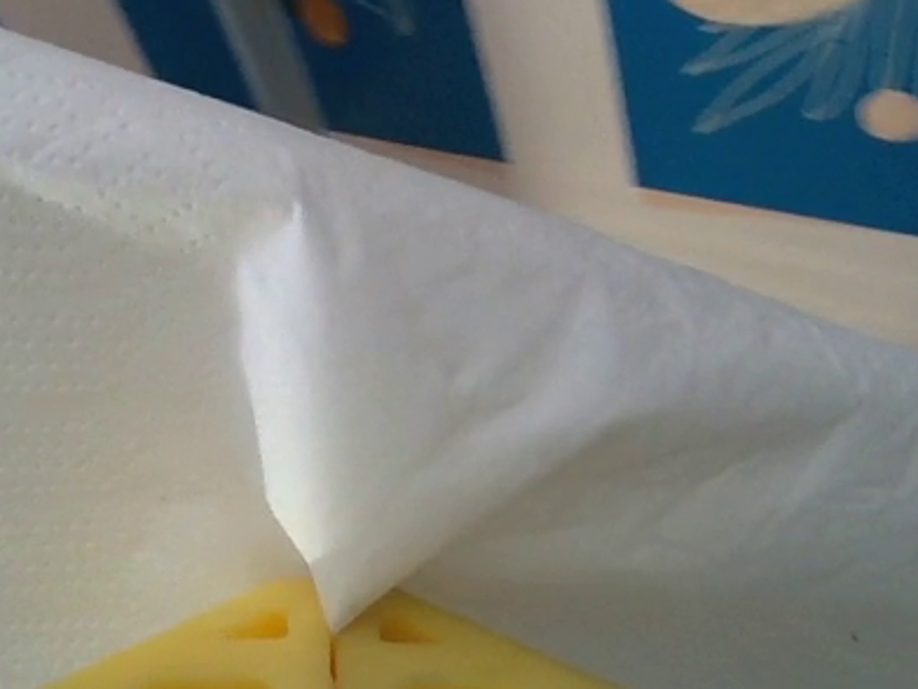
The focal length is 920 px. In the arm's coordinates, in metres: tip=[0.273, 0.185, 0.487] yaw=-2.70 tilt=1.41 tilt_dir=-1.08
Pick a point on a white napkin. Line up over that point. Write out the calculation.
White napkin: at (176, 348)
Going straight down, the gripper lands at: (338, 624)
Offset right in the image ≈ -0.005 m
Offset up in the image ≈ 0.011 m
Image right, in the arm's axes = (cos(yaw), sin(yaw)) = (cos(-2.70), sin(-2.70)) = (-0.904, -0.427)
Image up, in the arm's axes = (-sin(yaw), cos(yaw)) = (0.427, -0.904)
Move = offset right × image right + offset up × image up = -0.005 × (-0.904, -0.427) + 0.011 × (0.427, -0.904) = (0.009, -0.008) m
Goal = tip + move = (0.273, 0.185) + (0.009, -0.008) = (0.282, 0.177) m
Distance to move = √(0.009² + (-0.008)²) = 0.012 m
Lined up before moving (within 0.02 m)? 0.012 < 0.02, so yes
